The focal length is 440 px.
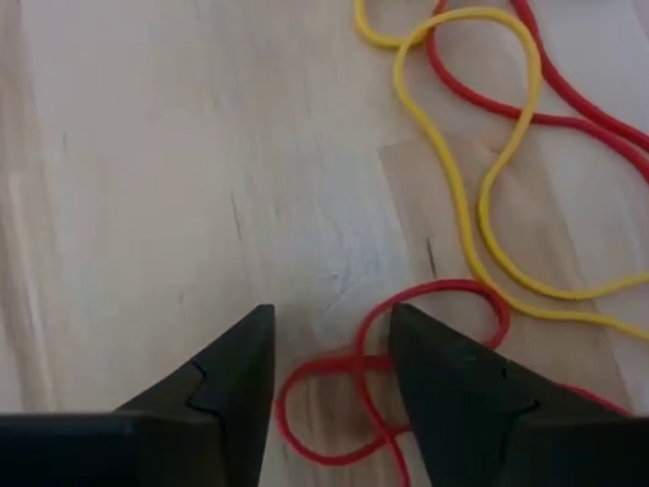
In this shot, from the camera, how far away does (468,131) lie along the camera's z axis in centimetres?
10.2

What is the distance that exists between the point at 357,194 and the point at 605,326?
61 mm

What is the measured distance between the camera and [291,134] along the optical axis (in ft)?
0.322

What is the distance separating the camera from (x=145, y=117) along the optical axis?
9.5 centimetres

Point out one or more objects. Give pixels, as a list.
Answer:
- twisted red band (453, 287)

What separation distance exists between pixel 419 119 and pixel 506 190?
0.025 meters

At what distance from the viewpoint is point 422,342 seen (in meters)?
0.079

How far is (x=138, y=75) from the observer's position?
0.096 m

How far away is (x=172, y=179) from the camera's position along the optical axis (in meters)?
0.094

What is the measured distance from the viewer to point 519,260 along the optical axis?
0.322 feet

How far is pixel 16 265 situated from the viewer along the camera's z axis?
0.289 ft

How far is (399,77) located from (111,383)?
0.302 ft

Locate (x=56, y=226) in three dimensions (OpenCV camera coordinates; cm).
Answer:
(-5.8, -0.4, 9.0)

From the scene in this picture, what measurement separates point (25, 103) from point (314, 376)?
0.286 ft

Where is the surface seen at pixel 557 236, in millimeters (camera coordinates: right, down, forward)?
(51, -2, 100)
